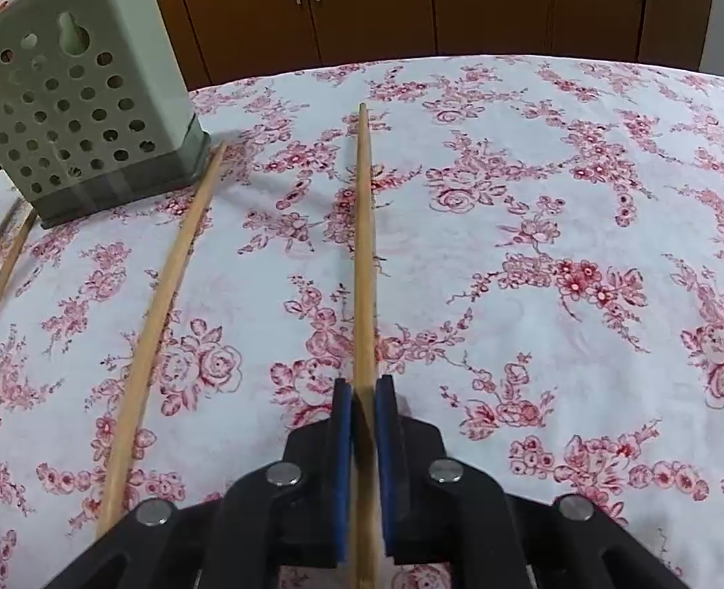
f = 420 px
Between the spot at (527, 168) and the table near (639, 252), the one closer to the camera is the table near (639, 252).
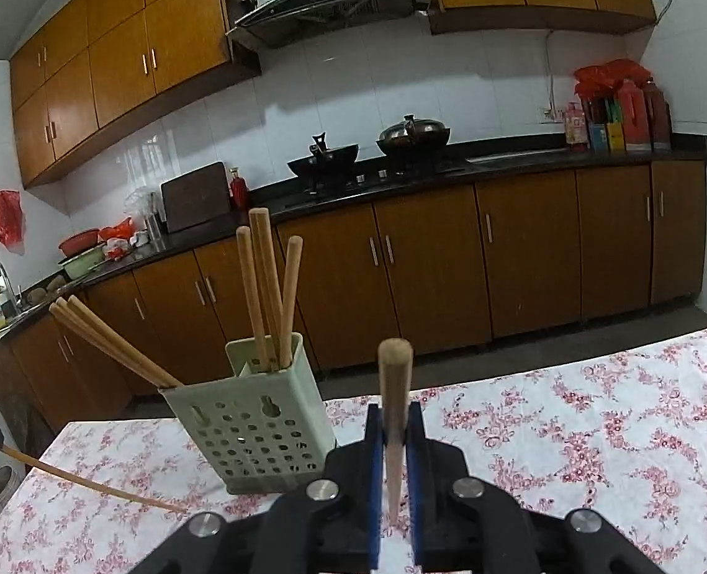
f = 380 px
Between the spot at (364, 561) and the spot at (542, 300), the one closer to the camera is the spot at (364, 561).
